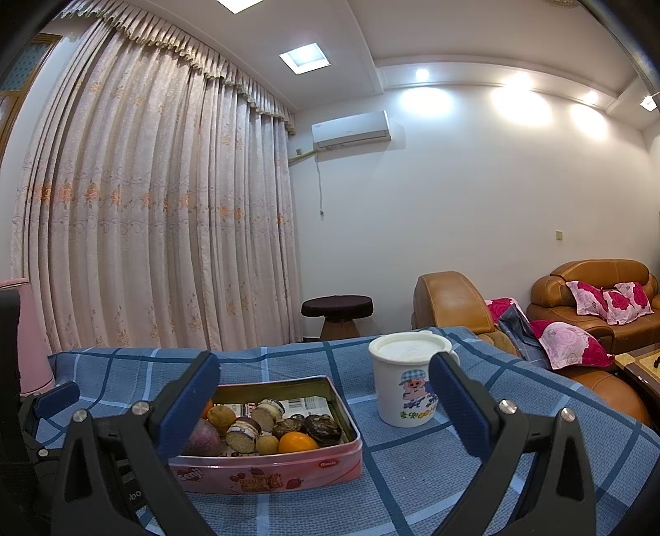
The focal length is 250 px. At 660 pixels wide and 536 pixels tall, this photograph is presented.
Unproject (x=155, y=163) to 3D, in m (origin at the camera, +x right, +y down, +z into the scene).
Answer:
(-0.964, -0.691, 1.107)

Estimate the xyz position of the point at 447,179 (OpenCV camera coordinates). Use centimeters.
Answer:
(120.8, -99.7, 207.7)

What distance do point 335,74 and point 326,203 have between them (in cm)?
140.9

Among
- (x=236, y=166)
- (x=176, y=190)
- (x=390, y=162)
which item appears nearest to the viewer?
(x=176, y=190)

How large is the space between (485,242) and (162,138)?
271.2 centimetres

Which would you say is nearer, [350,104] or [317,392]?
[317,392]

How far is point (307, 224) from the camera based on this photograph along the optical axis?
266.2 cm

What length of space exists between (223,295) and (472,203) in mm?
2296

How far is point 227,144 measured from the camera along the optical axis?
164.7cm

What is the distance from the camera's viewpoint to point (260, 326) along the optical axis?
6.855 feet

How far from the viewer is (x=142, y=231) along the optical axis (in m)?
1.06

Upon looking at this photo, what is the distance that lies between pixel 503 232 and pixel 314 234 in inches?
76.63

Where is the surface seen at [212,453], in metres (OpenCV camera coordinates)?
(-0.109, 0.169, 0.191)

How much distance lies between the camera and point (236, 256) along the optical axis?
180.5 cm

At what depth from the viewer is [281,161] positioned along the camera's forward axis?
2.37 metres

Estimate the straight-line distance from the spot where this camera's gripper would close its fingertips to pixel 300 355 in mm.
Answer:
269

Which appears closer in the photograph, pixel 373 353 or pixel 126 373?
pixel 373 353

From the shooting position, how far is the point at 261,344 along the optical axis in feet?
6.81

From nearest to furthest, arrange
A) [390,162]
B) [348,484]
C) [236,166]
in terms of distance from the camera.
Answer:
[348,484] < [236,166] < [390,162]

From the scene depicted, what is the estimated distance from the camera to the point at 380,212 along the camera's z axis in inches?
93.56

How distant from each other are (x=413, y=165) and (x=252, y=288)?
1903 millimetres

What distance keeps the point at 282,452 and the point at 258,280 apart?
1976 millimetres

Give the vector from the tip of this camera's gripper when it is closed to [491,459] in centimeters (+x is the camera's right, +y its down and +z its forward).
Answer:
(4.4, 1.1, -8.6)

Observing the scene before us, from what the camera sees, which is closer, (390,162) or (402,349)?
(402,349)

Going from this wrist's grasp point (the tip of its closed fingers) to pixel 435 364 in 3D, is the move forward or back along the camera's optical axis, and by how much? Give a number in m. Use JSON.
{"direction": "back", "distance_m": 0.029}

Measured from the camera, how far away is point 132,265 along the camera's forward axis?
3.380ft

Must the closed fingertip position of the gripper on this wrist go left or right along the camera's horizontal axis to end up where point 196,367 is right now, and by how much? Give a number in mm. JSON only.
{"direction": "left", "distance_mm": 53}
